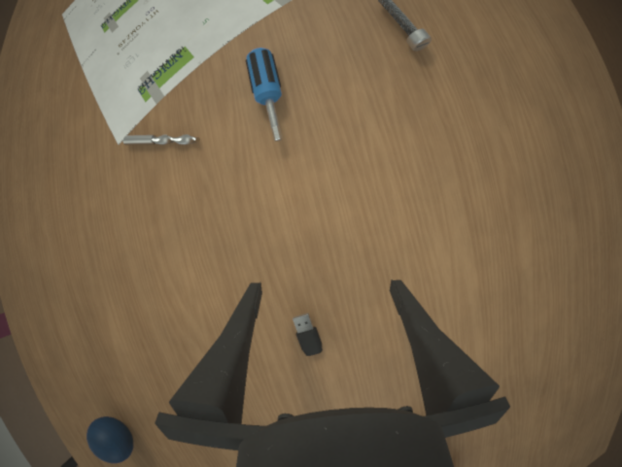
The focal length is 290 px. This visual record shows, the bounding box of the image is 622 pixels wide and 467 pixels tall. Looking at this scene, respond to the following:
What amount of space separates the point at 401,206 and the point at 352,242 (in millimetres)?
44

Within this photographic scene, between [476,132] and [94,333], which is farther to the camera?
[94,333]

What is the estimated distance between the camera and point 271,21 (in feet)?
0.642

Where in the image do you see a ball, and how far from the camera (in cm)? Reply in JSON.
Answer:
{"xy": [110, 440], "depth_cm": 18.9}

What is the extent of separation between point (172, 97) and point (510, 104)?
28.7 cm

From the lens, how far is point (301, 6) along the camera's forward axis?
0.193m

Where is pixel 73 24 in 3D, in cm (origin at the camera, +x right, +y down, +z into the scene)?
(-31.1, -27.3, 21.0)

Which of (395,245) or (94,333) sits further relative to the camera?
(94,333)

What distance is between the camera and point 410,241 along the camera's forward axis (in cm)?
19.9

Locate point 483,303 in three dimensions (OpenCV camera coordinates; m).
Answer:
(0.138, 0.056, 0.197)

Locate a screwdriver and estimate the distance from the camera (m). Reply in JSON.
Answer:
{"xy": [265, 84], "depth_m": 0.179}

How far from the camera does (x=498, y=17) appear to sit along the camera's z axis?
17.8 cm

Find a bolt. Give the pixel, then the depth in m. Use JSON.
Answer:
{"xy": [416, 36], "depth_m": 0.172}

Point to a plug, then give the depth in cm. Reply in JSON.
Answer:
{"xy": [307, 335], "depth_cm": 19.8}

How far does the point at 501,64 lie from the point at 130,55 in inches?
13.65

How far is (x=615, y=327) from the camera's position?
184 millimetres

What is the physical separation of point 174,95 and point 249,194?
113 millimetres

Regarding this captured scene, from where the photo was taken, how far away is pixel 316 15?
19.3cm

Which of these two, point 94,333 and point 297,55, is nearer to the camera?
point 297,55

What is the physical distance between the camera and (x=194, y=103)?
0.204m

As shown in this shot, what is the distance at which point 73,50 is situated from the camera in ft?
0.694
